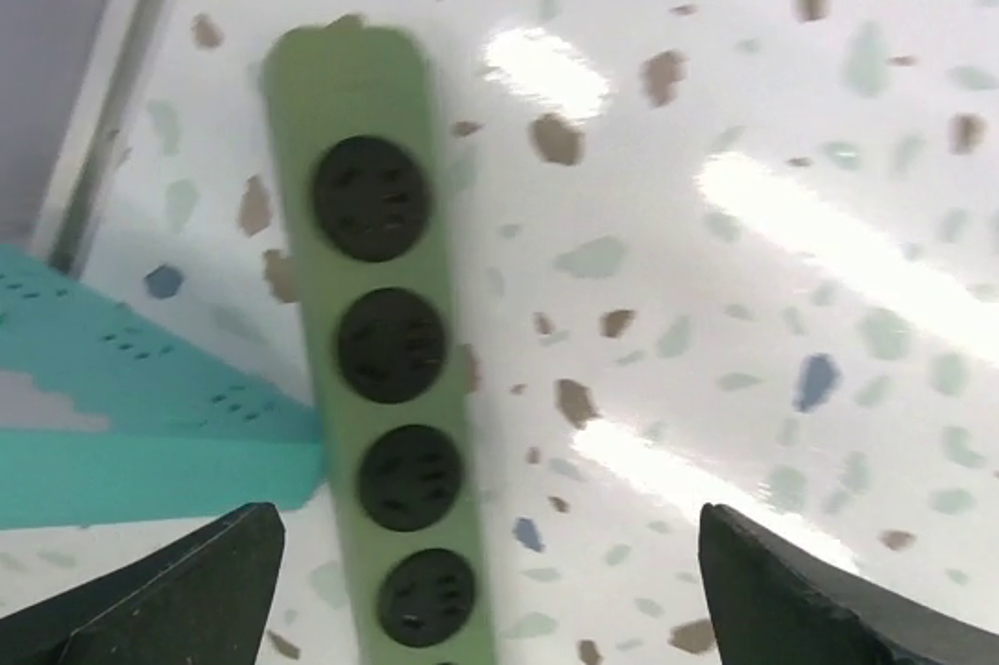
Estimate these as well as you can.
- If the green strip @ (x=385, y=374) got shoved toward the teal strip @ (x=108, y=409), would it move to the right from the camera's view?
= no
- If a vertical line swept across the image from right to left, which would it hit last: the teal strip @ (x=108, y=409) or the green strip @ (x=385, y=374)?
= the teal strip
